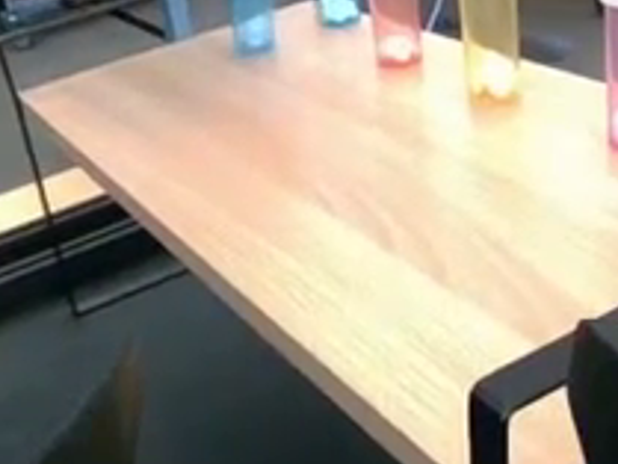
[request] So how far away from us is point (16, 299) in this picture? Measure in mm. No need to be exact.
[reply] 601 millimetres
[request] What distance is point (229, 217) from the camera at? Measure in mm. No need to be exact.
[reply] 355 millimetres
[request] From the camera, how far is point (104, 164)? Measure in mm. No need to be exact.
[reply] 417 millimetres
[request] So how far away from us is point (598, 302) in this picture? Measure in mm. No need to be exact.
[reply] 276 millimetres
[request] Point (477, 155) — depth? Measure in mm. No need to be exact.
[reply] 371 millimetres
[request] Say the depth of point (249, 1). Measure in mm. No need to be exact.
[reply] 516 millimetres
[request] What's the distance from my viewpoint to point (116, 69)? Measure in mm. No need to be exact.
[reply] 527 millimetres
